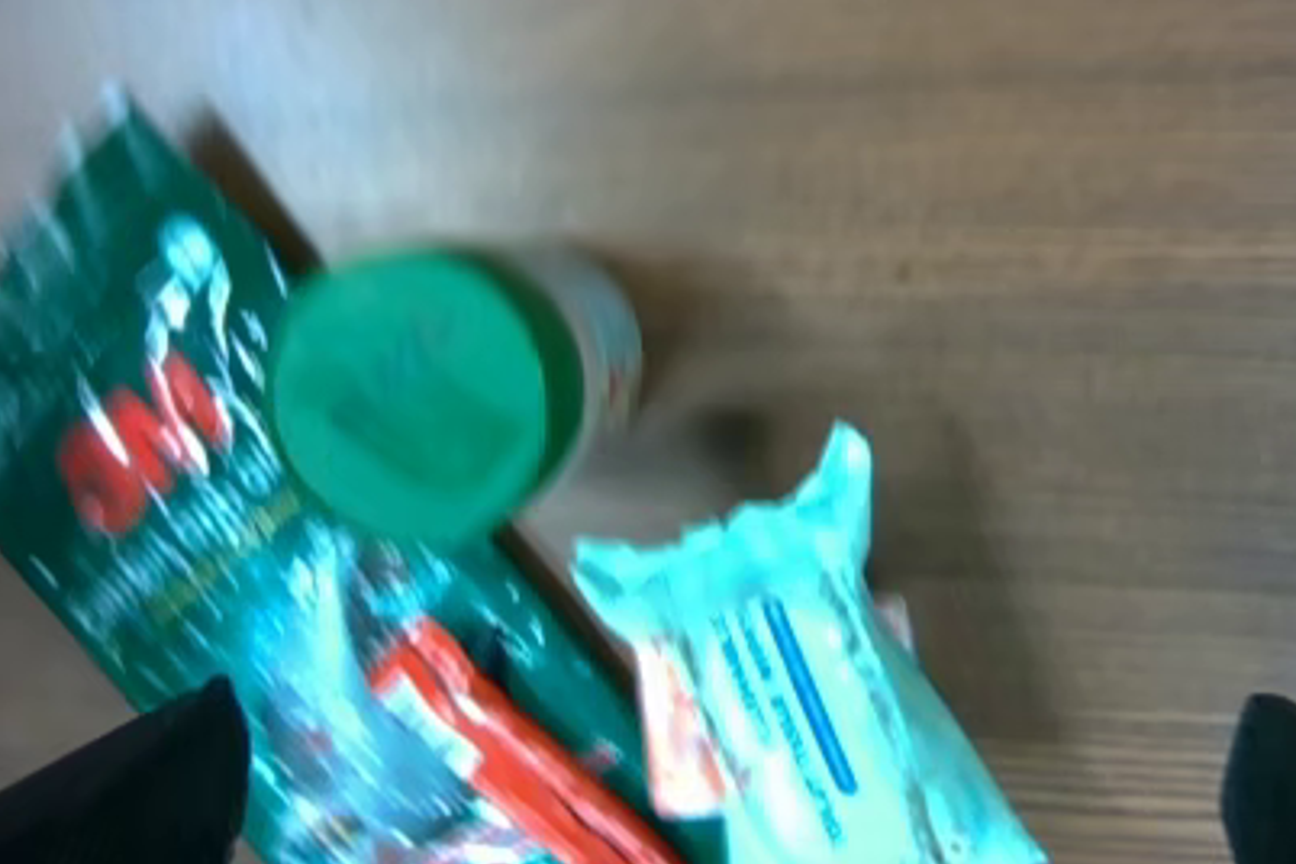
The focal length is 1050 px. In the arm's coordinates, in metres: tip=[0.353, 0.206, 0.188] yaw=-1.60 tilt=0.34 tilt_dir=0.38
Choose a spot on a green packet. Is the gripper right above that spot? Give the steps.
Green packet: pixel (75, 391)
Going straight down, the gripper lands at: (830, 434)
Gap right in the image ≈ -0.226 m
Gap up in the image ≈ -0.001 m
Image right, in the arm's axes = (cos(yaw), sin(yaw)) = (cos(-1.60), sin(-1.60)) = (-0.029, -1.000)
Image up, in the arm's axes = (-sin(yaw), cos(yaw)) = (1.000, -0.029)
Move = gap right * image right + gap up * image up = -0.226 * (-0.029, -1.000) + (-0.001) * (1.000, -0.029) = (0.006, 0.226) m
Target = tip + move = (0.353, 0.206) + (0.006, 0.226) = (0.359, 0.432) m
Distance to move = sqrt(0.006^2 + 0.226^2) = 0.226 m
Lined up (within 0.02 m)? 0.226 >= 0.02, so no
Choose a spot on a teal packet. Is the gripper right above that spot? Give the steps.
Teal packet: pixel (868, 820)
Going straight down, the gripper lands at: (830, 434)
Gap right in the image ≈ 0.012 m
Gap up in the image ≈ -0.087 m
Image right, in the arm's axes = (cos(yaw), sin(yaw)) = (cos(-1.60), sin(-1.60)) = (-0.029, -1.000)
Image up, in the arm's axes = (-sin(yaw), cos(yaw)) = (1.000, -0.029)
Move = gap right * image right + gap up * image up = 0.012 * (-0.029, -1.000) + (-0.087) * (1.000, -0.029) = (-0.087, -0.009) m
Target = tip + move = (0.353, 0.206) + (-0.087, -0.009) = (0.266, 0.197) m
Distance to move = sqrt((-0.087)^2 + (-0.009)^2) = 0.087 m
Lined up (within 0.02 m)? 0.087 >= 0.02, so no
